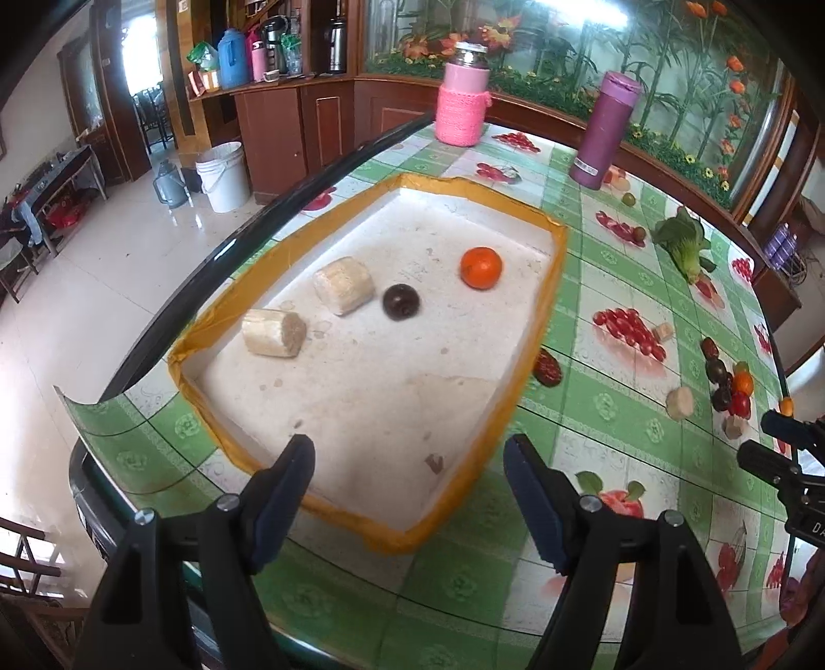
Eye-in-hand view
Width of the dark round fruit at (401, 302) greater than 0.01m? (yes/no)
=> Yes.
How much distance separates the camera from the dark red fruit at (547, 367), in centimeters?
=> Around 20.5cm.
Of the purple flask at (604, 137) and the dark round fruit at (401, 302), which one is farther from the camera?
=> The purple flask.
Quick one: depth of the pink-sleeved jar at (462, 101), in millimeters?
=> Around 358mm.
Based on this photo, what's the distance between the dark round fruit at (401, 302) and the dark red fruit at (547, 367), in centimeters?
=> Around 11.2cm.
